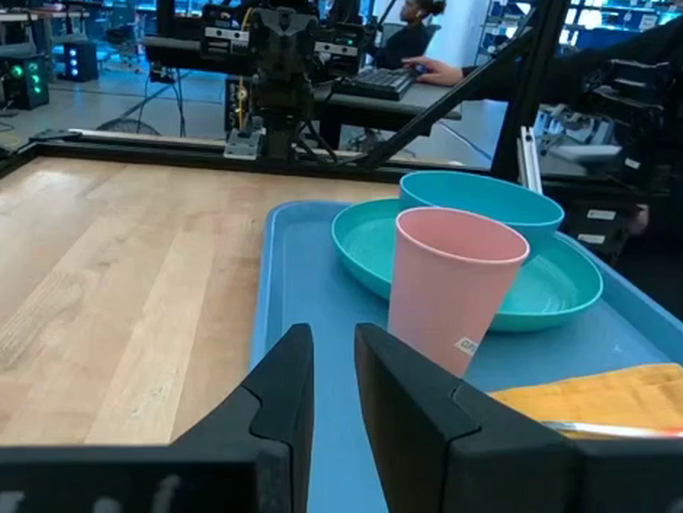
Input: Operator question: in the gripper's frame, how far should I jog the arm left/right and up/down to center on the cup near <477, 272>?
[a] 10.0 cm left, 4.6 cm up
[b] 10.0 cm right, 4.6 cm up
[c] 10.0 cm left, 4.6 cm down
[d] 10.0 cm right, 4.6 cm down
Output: [d] 10.0 cm right, 4.6 cm down
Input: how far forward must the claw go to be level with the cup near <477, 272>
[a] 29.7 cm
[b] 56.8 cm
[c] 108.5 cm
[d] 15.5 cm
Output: [d] 15.5 cm
